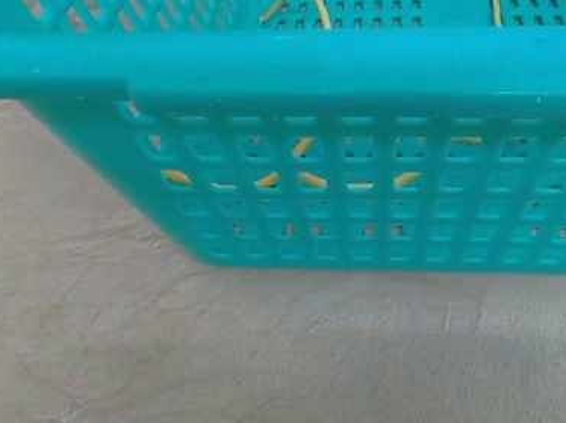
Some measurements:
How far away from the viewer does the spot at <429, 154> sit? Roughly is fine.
12 centimeters

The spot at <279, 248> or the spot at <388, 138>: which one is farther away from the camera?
the spot at <279, 248>

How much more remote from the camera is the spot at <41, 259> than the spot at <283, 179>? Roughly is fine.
8 centimeters

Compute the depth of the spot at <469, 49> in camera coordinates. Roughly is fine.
8 centimeters

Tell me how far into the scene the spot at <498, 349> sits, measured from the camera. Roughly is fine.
16 centimeters

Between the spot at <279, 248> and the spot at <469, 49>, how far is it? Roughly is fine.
10 centimeters

